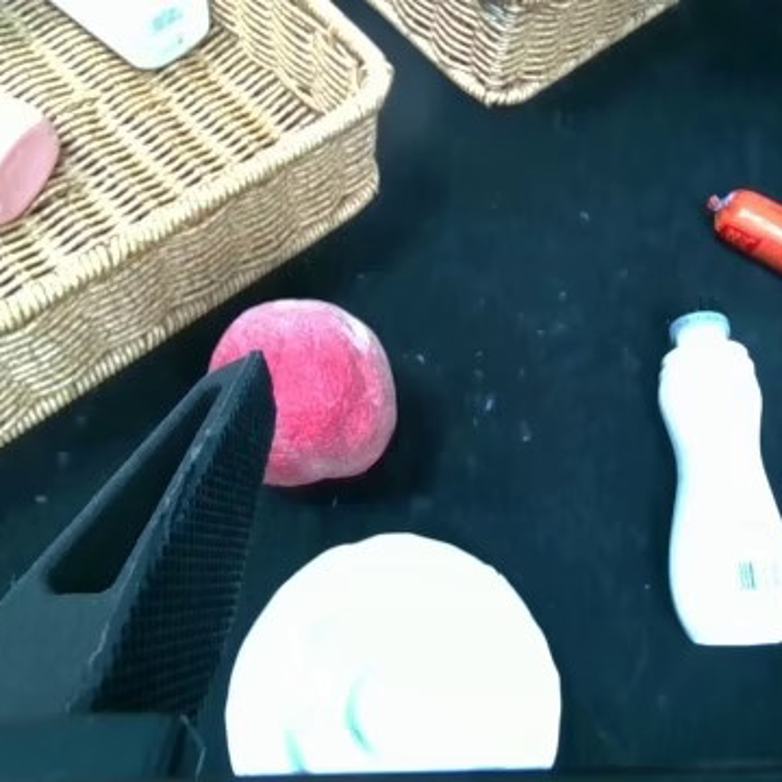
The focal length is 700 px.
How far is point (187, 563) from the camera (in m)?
0.086
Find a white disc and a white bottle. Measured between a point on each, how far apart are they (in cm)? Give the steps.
White disc: pixel (394, 672), depth ≈ 23.5 cm
White bottle: pixel (733, 568), depth ≈ 25.7 cm
Difference in the image plane ≈ 12.5 cm
Depth difference = 25.7 - 23.5 = 2.2 cm
Distance = sqrt(difference in the image plane^2 + depth difference^2) = sqrt(12.5^2 + 2.2^2) = 12.7 cm
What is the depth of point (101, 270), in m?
0.231
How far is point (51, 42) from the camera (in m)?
0.336
